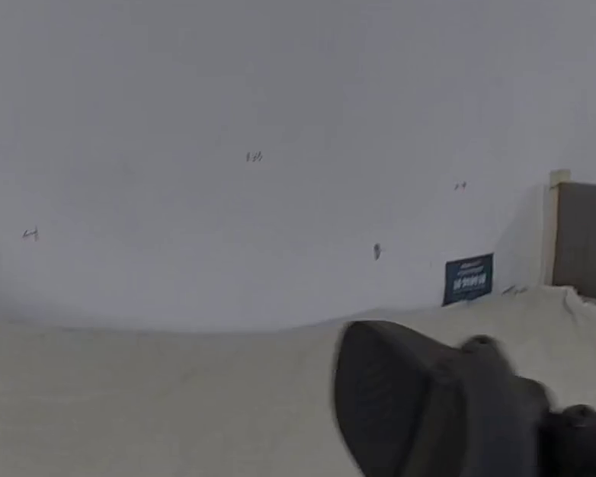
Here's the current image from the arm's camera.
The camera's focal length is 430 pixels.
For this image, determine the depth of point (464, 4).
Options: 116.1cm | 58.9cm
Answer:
116.1cm
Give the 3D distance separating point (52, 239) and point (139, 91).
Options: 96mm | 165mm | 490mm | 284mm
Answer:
490mm
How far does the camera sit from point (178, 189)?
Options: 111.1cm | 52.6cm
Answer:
111.1cm
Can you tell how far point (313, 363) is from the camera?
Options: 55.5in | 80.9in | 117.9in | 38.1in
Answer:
38.1in
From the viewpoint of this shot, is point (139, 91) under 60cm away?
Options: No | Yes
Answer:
No
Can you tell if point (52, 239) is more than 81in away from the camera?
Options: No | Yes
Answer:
No
